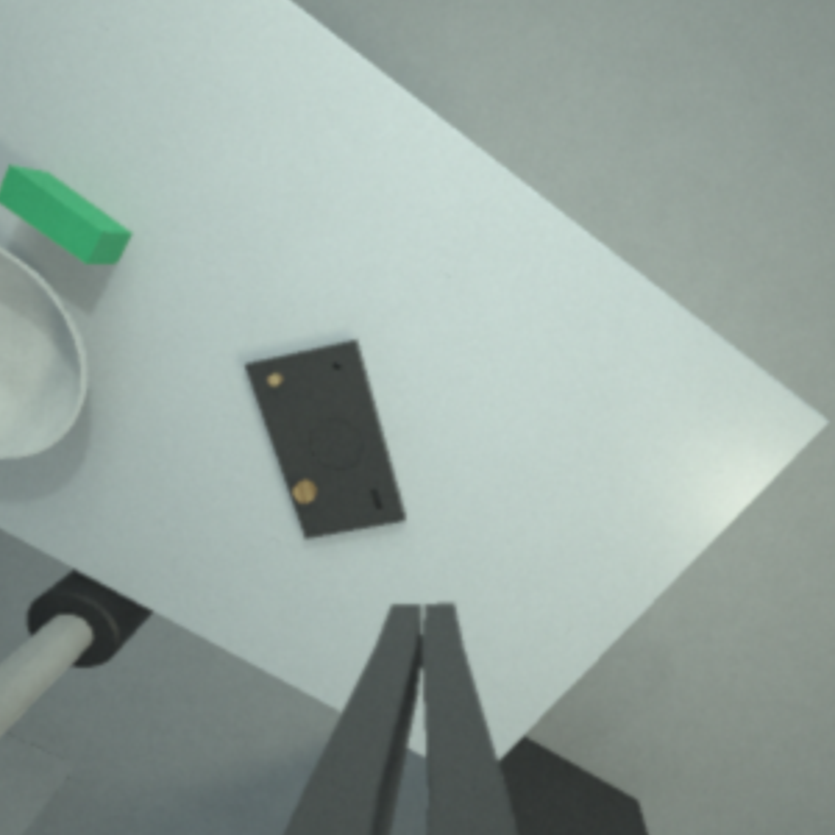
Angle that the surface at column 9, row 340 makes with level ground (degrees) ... 0
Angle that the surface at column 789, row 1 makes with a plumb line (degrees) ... 90
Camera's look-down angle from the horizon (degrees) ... 73
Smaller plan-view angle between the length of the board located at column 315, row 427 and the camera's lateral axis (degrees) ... 76
